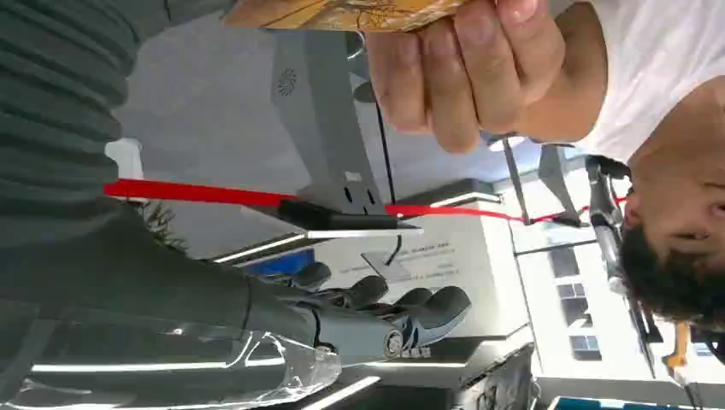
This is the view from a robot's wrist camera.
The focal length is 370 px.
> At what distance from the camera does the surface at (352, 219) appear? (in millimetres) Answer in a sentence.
The distance from the camera to the surface at (352, 219) is 1013 mm.
